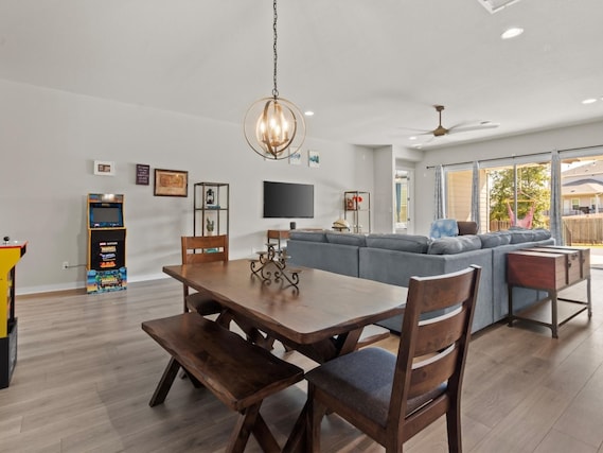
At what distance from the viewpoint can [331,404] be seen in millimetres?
1228

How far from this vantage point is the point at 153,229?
5.23 metres

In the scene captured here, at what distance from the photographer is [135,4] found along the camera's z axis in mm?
2625

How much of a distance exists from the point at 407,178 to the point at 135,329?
7675 mm

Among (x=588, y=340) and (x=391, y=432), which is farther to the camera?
(x=588, y=340)

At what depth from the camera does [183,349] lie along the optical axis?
1.55m

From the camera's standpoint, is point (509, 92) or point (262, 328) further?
point (509, 92)

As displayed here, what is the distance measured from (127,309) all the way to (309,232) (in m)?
2.21

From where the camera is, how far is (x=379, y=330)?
76.6 inches

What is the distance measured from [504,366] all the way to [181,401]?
2161 millimetres

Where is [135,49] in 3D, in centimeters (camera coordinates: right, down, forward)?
(-168, -179, 334)

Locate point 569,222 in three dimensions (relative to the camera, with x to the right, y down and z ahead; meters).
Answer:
(5.39, -0.08, 6.54)

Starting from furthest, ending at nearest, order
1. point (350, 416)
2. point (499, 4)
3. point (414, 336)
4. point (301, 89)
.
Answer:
1. point (301, 89)
2. point (499, 4)
3. point (350, 416)
4. point (414, 336)

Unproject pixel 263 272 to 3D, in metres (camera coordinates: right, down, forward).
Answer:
(-0.24, 0.29, 2.11)

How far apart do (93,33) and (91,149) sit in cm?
211

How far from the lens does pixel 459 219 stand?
27.1 ft

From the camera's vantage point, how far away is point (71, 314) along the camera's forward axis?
11.3 feet

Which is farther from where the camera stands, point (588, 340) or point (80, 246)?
point (80, 246)

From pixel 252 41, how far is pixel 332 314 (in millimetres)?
2928

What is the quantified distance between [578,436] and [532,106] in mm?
5072

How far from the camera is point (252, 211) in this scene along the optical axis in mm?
6336

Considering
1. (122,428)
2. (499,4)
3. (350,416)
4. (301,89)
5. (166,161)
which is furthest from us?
(166,161)

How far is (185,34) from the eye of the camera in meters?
3.06
